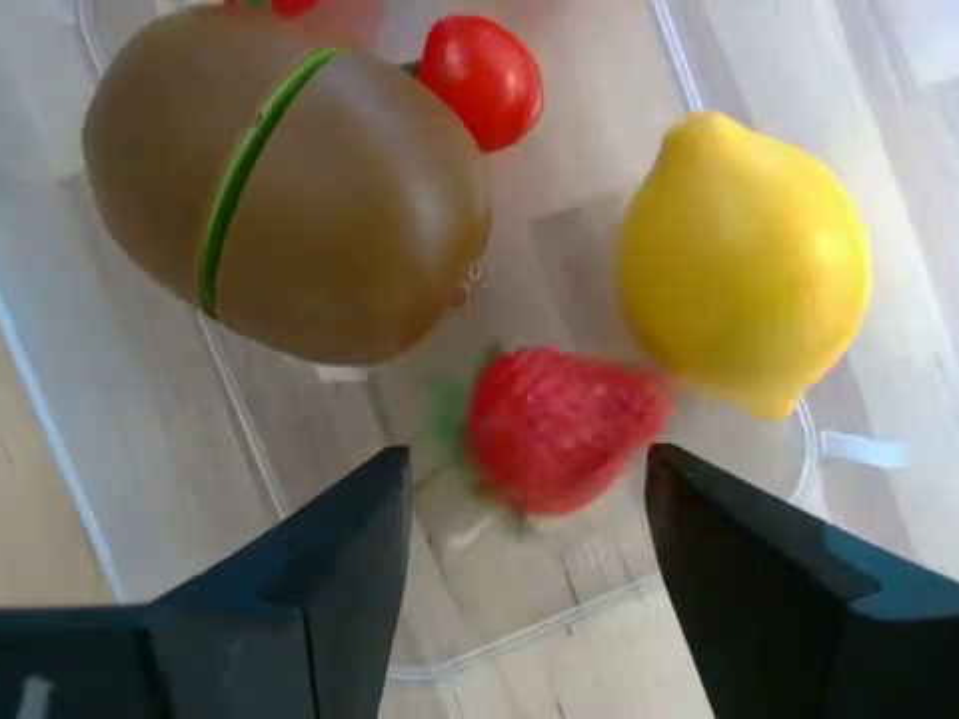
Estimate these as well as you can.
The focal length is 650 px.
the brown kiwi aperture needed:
2.5 inches
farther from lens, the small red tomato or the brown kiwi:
the small red tomato
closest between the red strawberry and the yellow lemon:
the yellow lemon
